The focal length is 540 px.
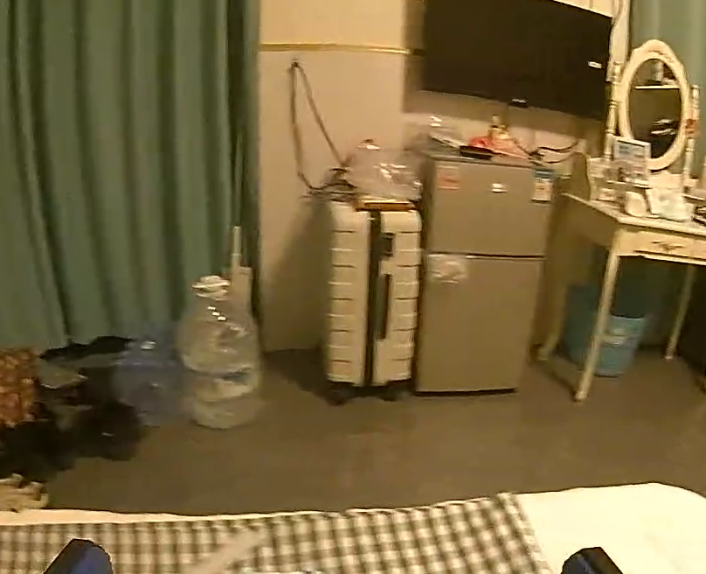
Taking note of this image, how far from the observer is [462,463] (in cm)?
145.6

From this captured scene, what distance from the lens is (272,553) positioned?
423mm

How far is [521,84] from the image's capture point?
1723mm

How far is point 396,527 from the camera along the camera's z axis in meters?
0.45

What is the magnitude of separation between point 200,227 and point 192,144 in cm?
30.6

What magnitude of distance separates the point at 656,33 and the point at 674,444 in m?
1.52

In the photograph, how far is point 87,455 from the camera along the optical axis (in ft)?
4.47

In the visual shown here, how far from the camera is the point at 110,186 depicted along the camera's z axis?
1.80m

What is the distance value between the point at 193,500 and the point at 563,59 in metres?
1.83

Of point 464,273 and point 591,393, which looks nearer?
point 464,273

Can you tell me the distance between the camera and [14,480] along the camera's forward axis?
1139mm

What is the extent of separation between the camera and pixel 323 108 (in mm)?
1773

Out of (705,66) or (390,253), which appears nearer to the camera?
(390,253)

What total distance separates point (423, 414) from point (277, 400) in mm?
472

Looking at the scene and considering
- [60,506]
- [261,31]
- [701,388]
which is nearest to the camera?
[60,506]

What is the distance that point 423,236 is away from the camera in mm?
1573

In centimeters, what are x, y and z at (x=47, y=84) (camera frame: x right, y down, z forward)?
(-106.2, -77.6, 161.3)

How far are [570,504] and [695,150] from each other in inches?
76.56

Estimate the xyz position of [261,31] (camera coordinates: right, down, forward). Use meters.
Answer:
(-0.297, -0.880, 1.676)

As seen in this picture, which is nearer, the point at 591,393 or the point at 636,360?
the point at 591,393

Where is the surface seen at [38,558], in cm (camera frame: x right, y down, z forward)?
(-29.0, 23.4, 38.3)

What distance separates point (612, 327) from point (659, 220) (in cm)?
44.8

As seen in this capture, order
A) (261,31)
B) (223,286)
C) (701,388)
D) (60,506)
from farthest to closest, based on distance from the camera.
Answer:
(701,388) → (261,31) → (223,286) → (60,506)
